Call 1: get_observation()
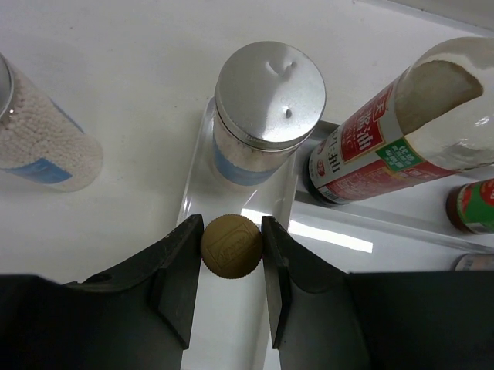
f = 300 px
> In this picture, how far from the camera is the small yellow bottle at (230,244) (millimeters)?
129 mm or so.
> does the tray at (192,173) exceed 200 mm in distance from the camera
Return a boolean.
True
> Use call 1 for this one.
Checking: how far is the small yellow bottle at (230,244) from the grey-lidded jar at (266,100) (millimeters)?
approx 76 mm
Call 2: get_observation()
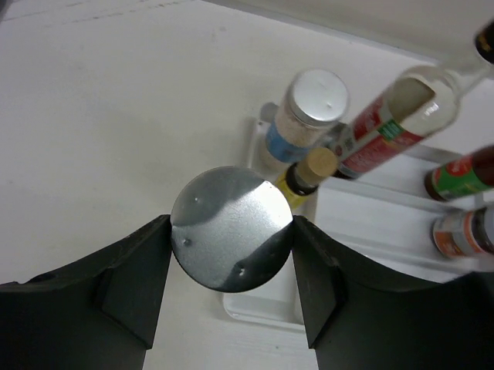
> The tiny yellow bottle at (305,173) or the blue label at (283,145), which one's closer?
The tiny yellow bottle is closer.
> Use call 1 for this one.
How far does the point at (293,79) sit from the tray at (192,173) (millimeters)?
Estimated: 159 mm.
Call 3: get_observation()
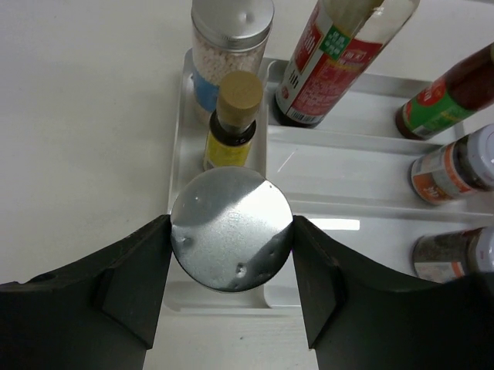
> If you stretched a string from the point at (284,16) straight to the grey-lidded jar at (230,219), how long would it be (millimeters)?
Looks like 373 mm.
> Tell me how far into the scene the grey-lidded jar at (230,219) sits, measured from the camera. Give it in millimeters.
It's roughly 129 mm from the lens.
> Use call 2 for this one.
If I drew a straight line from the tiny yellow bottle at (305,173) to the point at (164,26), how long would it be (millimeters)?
That's roughly 350 mm.
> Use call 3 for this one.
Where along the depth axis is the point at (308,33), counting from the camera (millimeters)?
Depth: 237 mm.
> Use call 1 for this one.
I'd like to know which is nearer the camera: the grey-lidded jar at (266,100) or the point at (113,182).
Looks like the grey-lidded jar at (266,100).
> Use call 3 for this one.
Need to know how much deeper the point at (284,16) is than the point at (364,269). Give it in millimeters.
322 mm.
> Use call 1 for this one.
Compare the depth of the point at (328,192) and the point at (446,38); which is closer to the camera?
It looks like the point at (328,192) is nearer.
